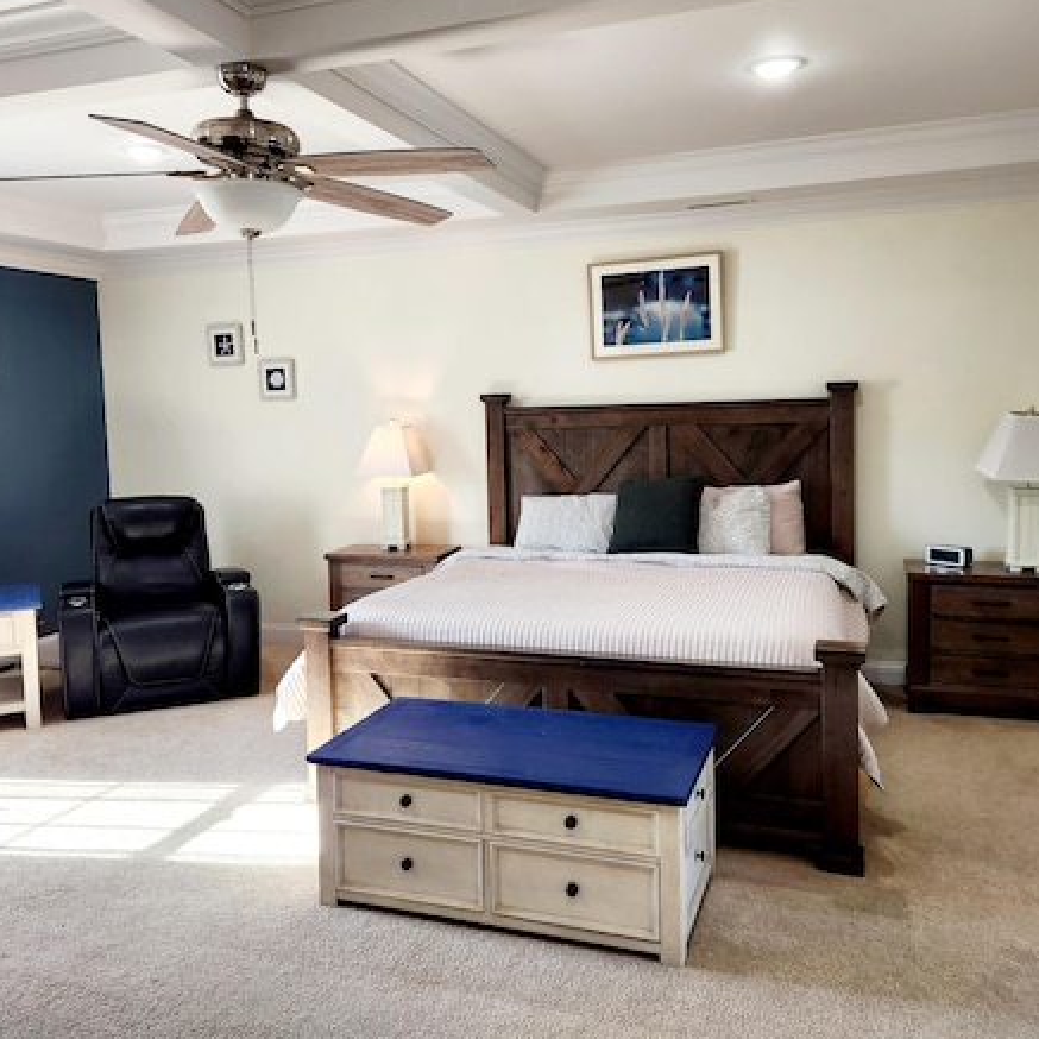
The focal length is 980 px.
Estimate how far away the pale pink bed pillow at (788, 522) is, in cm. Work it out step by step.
Edge pixels: (782, 483), (789, 555)
Actual size: about 34.7 cm
Apparent size = sqrt((789 - 782)^2 + (555 - 483)^2) = 72 px
Distance = focal length * actual size / apparent size = 980 * 34.7 / 72 = 472.3 cm
